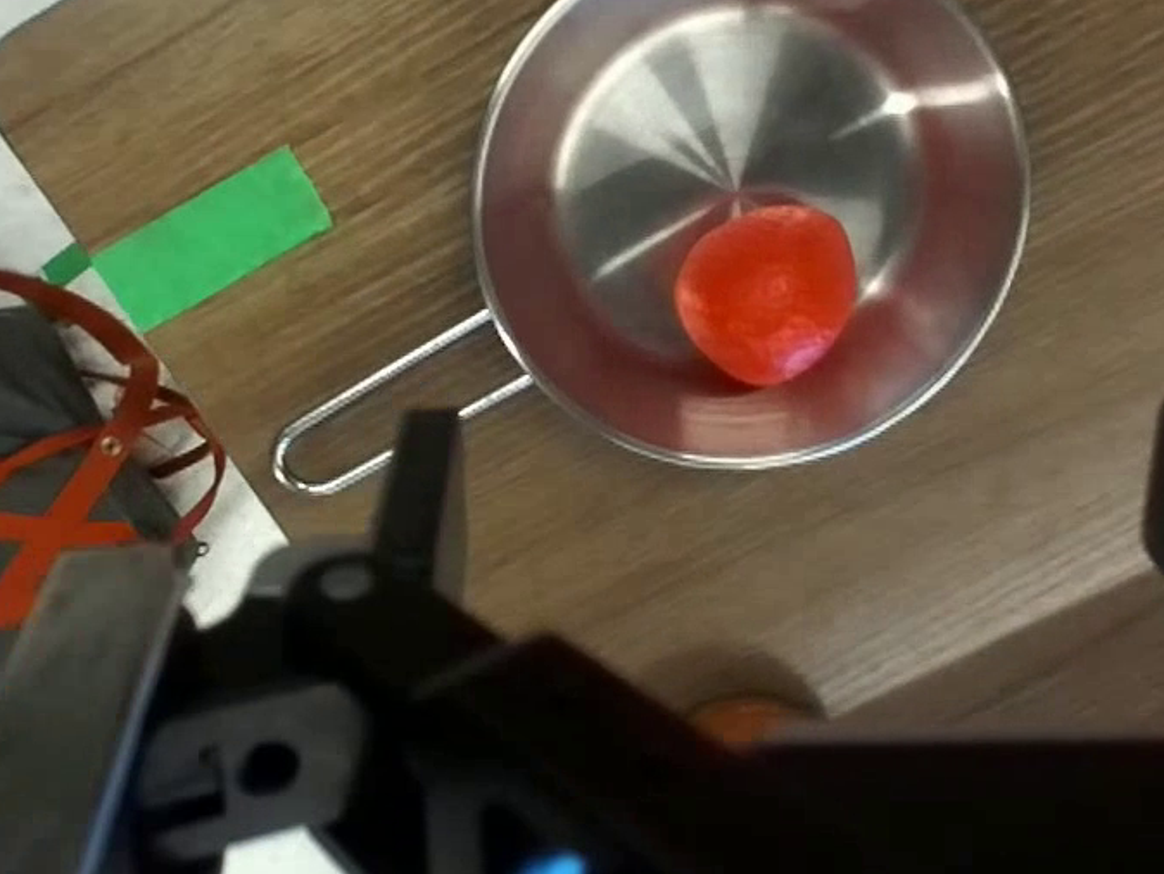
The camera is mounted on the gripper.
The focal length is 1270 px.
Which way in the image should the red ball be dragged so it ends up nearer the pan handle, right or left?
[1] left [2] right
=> 1
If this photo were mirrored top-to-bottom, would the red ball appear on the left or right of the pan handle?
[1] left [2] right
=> 2
